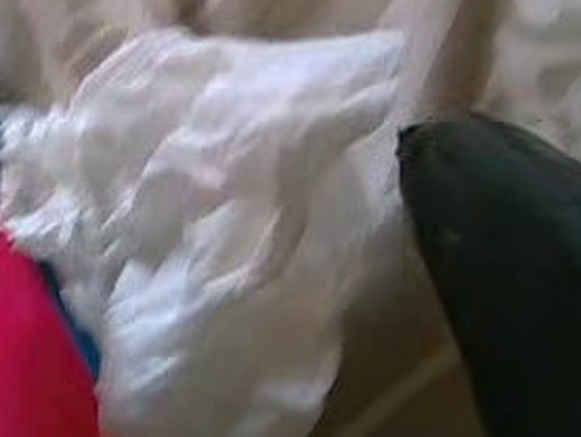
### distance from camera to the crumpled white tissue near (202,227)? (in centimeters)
about 10.2 cm

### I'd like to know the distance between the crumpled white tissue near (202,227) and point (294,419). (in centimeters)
about 2.5 cm

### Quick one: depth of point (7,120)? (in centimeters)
about 12.7 cm

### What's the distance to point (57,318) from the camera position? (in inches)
about 4.5 in

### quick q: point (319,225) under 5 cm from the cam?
no

